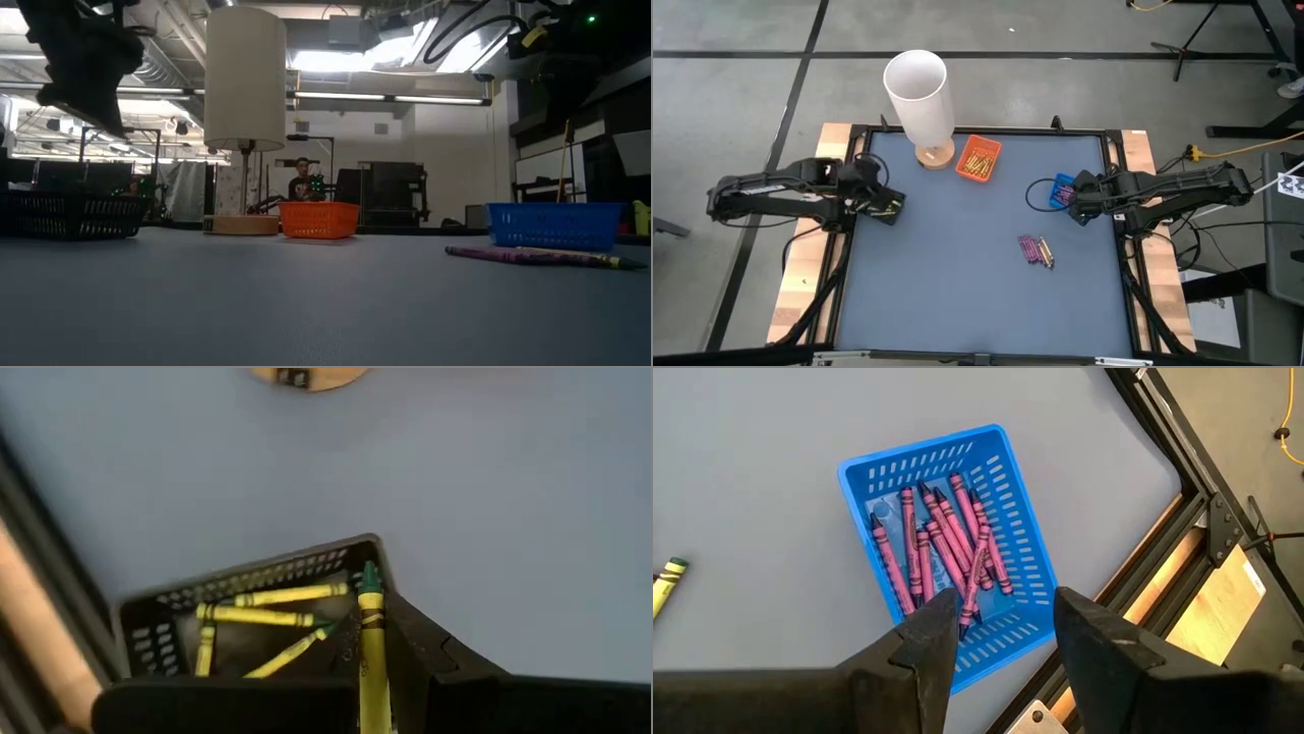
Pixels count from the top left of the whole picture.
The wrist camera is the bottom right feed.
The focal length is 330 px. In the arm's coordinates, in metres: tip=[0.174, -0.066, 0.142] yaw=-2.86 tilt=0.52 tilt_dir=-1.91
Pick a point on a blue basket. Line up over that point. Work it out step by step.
Blue basket: pixel (1011, 475)
Where the gripper would land: (928, 586)
Error right in the image ≈ 0.050 m
Error up in the image ≈ 0.079 m
Image right, in the arm's axes = (cos(yaw), sin(yaw)) = (cos(-2.86), sin(-2.86)) = (-0.961, -0.278)
Image up, in the arm's axes = (-sin(yaw), cos(yaw)) = (0.278, -0.961)
Move = error right * image right + error up * image up = 0.050 * (-0.961, -0.278) + 0.079 * (0.278, -0.961) = (-0.026, -0.090) m
New position = tip + move = (0.174, -0.066) + (-0.026, -0.090) = (0.148, -0.156) m
Length of the move = sqrt((-0.026)^2 + (-0.090)^2) = 0.094 m
Lined up to begin with (within 0.02 m)? 0.094 >= 0.02, so no
